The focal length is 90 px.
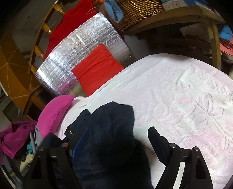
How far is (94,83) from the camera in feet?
2.184

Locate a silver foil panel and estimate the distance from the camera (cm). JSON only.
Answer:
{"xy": [81, 53], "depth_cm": 71.5}

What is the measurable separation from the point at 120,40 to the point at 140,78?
58.1 centimetres

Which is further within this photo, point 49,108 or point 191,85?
point 49,108

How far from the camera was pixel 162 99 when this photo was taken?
0.246 meters

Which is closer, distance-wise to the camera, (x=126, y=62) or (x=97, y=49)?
(x=97, y=49)

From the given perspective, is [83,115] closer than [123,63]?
Yes

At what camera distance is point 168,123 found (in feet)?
0.621

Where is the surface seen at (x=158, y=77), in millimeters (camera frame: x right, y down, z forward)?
(159, -97, 319)

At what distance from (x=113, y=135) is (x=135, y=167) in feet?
0.335

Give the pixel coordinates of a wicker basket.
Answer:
(139, 11)

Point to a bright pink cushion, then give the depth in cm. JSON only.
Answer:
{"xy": [56, 113], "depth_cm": 45.3}

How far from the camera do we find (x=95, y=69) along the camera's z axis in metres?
0.683

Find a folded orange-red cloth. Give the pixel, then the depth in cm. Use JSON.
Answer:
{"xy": [97, 68], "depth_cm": 67.9}

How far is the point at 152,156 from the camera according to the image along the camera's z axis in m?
0.158

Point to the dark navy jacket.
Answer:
[105, 130]

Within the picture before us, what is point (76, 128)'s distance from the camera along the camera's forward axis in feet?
1.150

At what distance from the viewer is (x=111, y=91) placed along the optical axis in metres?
0.475

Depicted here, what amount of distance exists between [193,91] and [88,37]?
2.886 ft

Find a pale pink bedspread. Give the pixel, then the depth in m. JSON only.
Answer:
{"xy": [181, 101], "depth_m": 0.200}

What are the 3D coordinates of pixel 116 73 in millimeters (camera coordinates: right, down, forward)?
(-12, -213, 650)

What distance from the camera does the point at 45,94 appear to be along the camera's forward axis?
76.9 cm

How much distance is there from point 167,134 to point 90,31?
0.923m
